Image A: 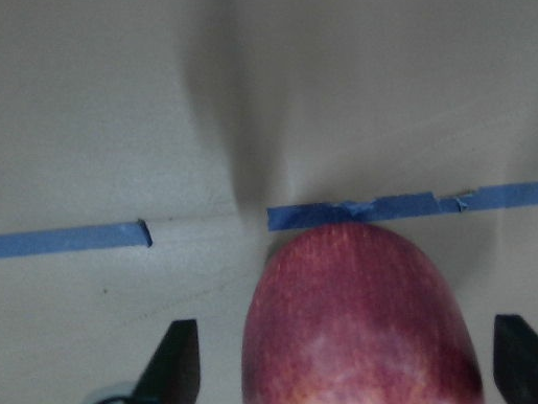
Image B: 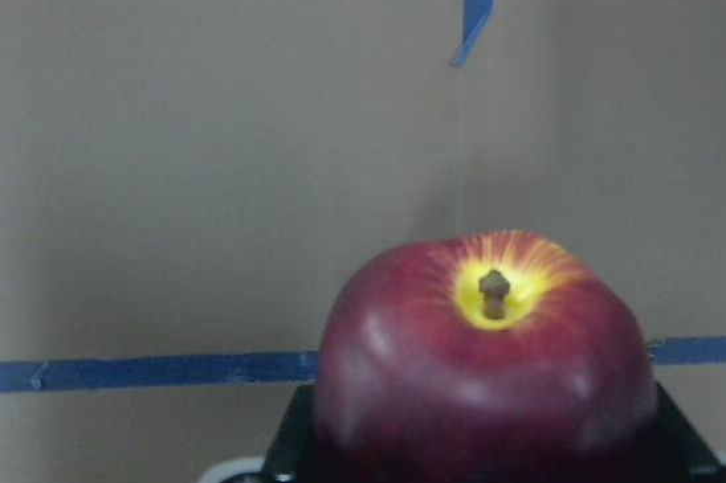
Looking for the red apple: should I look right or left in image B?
Right
